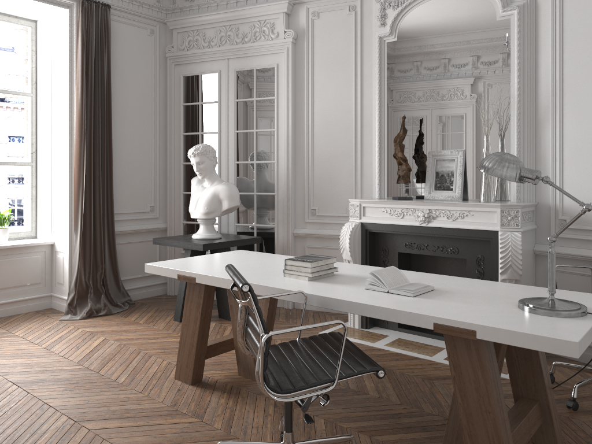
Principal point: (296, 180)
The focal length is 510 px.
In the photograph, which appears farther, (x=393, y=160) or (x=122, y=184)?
(x=122, y=184)

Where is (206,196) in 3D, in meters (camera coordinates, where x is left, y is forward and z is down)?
(0.85, 4.85, 0.15)

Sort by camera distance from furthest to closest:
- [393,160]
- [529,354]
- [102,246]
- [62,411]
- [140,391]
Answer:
1. [102,246]
2. [393,160]
3. [140,391]
4. [62,411]
5. [529,354]

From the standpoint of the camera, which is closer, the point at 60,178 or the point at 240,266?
the point at 240,266

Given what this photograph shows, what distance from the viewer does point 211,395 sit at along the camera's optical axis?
123 inches

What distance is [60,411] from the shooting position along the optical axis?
2896 millimetres

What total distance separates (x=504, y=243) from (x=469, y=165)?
871 mm

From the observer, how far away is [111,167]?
526 centimetres

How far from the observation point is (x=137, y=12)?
5632 millimetres

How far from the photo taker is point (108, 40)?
526cm

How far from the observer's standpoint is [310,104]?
17.1 feet

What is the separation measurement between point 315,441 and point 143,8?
4921 millimetres

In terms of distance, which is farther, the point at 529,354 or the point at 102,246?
the point at 102,246

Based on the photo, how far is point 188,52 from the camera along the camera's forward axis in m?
5.71

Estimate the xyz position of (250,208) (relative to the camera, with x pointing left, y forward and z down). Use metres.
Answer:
(0.48, 5.43, 0.30)

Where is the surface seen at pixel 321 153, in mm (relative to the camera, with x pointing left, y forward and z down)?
(-260, 5158, -273)

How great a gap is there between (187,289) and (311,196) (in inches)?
84.6

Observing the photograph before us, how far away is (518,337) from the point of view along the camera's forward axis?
191cm

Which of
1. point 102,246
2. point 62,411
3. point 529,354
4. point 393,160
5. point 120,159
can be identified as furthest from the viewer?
point 120,159

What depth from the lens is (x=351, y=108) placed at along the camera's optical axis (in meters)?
5.03

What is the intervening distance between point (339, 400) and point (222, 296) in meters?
2.05

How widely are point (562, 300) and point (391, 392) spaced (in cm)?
135

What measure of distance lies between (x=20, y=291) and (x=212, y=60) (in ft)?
10.0
